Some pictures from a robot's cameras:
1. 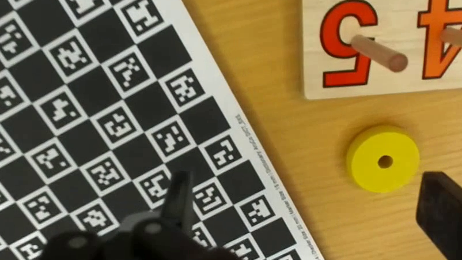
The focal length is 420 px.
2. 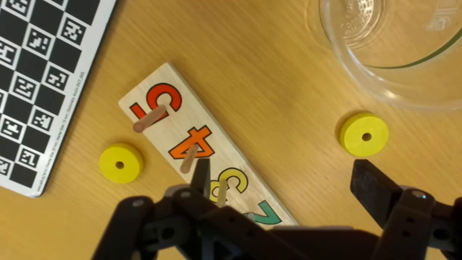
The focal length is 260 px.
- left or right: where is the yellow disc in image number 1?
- Right.
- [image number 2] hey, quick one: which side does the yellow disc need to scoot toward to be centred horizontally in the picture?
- Right.
